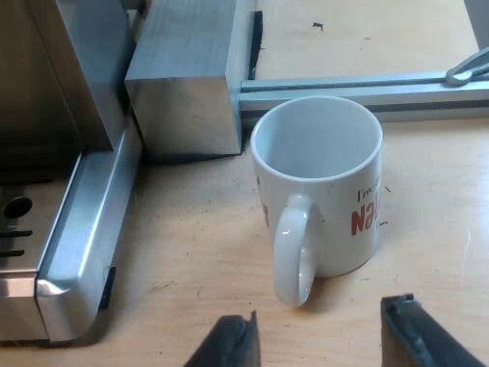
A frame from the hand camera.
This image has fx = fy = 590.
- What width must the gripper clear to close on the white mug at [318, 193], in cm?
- Roughly 7.6cm.
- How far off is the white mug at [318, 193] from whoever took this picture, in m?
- Close to 0.339m.
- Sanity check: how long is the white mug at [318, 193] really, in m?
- It comes to about 0.120m.
